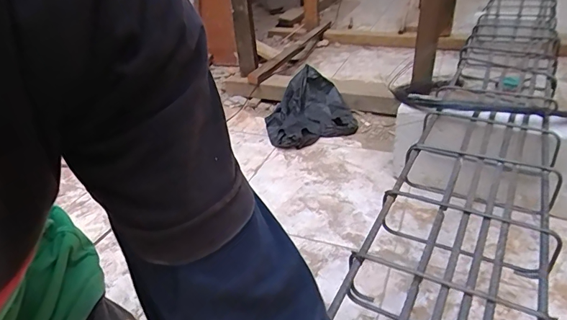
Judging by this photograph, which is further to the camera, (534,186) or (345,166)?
(345,166)

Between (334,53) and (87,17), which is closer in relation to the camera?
(87,17)

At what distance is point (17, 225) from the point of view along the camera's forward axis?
212mm

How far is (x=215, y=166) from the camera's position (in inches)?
8.49

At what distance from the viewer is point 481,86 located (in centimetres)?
116.7

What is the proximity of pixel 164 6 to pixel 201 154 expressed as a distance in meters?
0.073

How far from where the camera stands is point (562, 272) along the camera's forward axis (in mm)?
761

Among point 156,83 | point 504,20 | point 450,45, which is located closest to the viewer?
point 156,83

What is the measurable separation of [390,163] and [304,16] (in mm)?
1472

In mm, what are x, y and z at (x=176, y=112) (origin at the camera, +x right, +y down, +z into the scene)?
(-51, -23, 198)

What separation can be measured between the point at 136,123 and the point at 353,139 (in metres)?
1.097

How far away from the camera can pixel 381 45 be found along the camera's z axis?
2058 mm

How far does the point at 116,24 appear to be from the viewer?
0.176 meters

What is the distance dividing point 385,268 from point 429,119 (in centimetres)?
33.2

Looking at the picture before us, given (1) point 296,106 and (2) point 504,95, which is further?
(1) point 296,106

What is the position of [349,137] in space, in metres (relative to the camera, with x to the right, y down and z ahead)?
(0.204, -0.070, 1.276)

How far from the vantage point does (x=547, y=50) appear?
1223 millimetres

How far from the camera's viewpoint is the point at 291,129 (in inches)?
49.84

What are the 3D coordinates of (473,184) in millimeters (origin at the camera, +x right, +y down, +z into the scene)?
(371, 48, 803)

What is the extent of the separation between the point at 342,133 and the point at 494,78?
51.7 cm

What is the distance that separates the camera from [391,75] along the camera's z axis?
1.742 metres

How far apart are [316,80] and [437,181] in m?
0.574

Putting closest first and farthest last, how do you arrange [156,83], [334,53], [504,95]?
1. [156,83]
2. [504,95]
3. [334,53]
